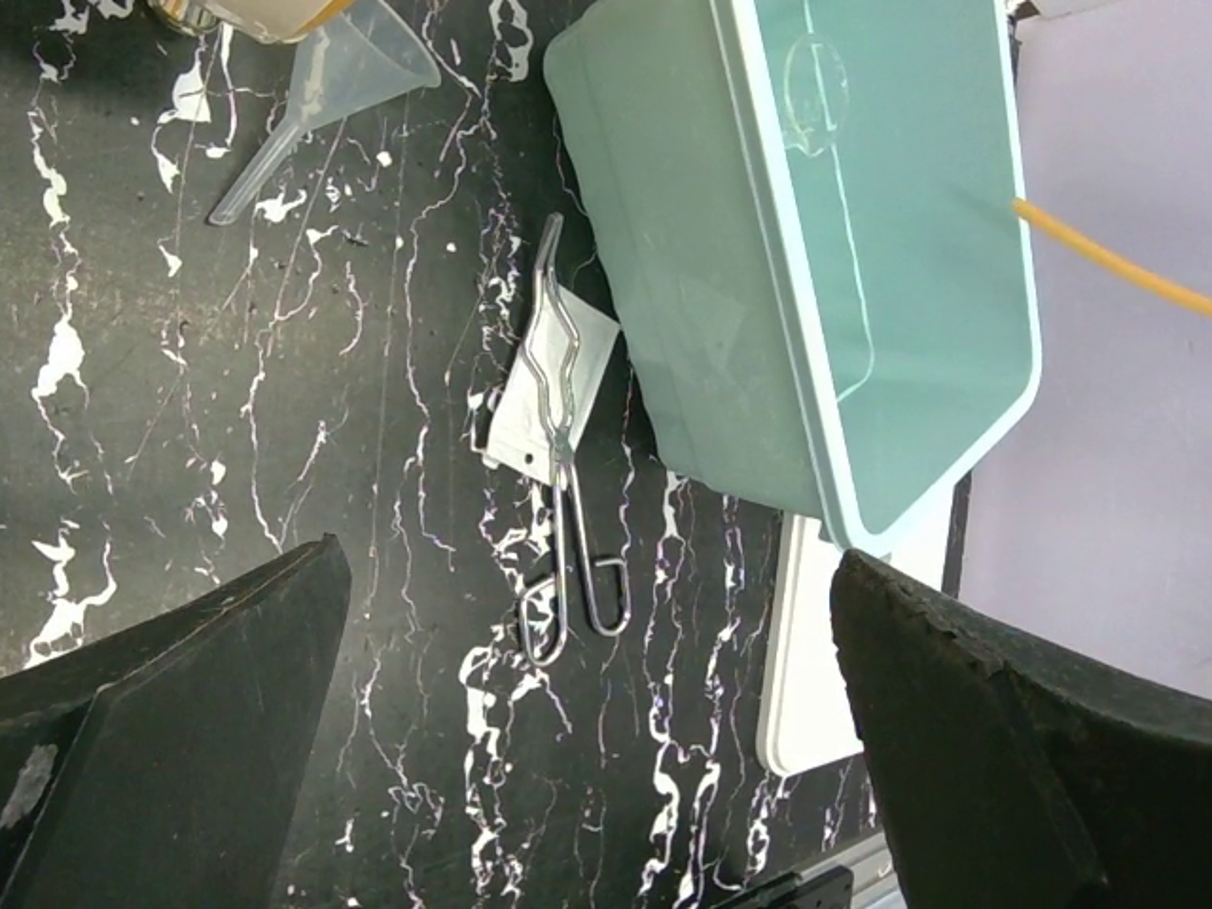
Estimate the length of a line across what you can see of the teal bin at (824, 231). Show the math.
Real size ≈ 23.5 cm
Opposite edges: (612, 291), (1027, 246)
Apparent size = √((1027 − 612)² + (291 − 246)²) = 417 px
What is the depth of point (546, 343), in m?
0.424
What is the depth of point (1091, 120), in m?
0.720
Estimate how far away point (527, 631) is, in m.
0.441
